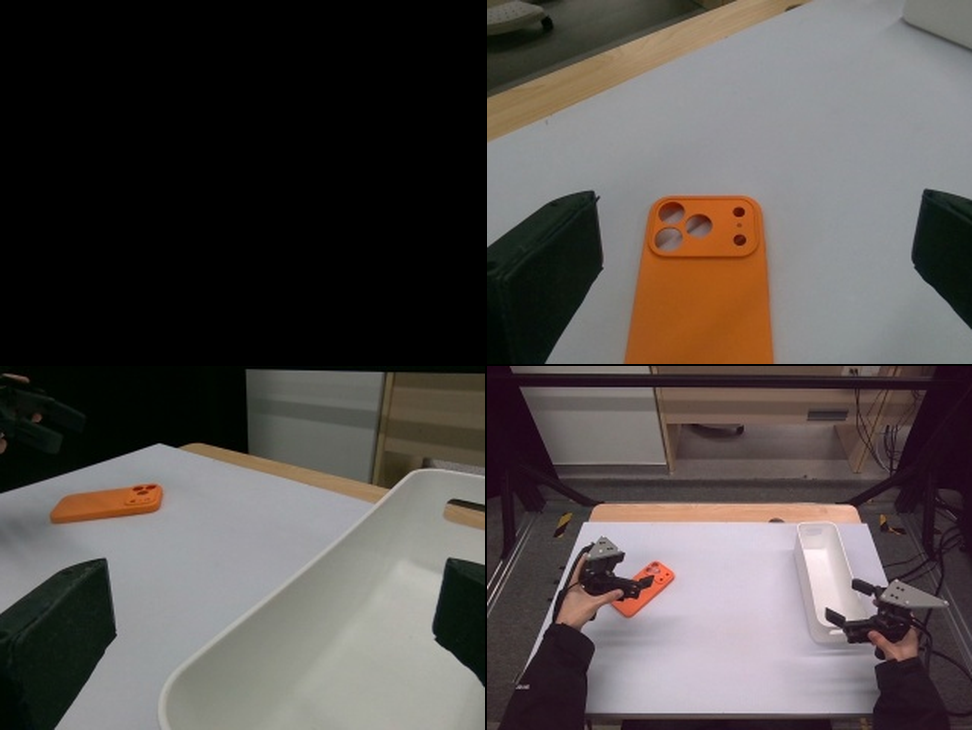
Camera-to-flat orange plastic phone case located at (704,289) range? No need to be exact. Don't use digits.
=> one hundred eighty-six millimetres
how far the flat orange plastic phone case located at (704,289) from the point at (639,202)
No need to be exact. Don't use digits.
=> eighty-five millimetres
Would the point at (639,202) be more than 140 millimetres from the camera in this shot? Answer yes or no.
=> yes
